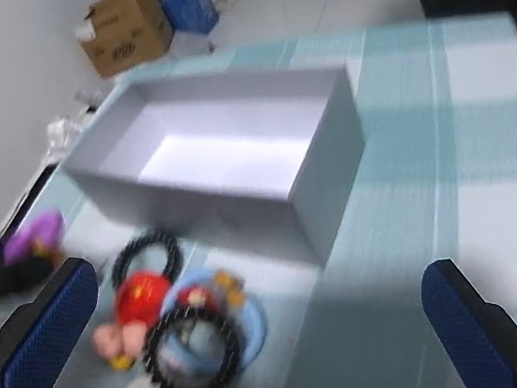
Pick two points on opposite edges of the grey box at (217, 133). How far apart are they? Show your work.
Actual size ≈ 11.2 cm
Endpoints: (196, 239), (230, 71)
Size in pixels = √((230 − 196)² + (239 − 71)²) = 171 px
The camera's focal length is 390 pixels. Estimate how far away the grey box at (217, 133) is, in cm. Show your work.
Distance from the camera = focal length × actual size / size in pixels = 390 × 11.2 / 171 = 25.5 cm
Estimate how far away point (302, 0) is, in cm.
145.4
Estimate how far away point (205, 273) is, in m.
0.203
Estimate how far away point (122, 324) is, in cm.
20.2
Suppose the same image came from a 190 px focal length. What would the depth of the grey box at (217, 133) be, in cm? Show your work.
Distance from the camera = focal length × actual size / size in pixels = 190 × 11.2 / 171 = 12.4 cm
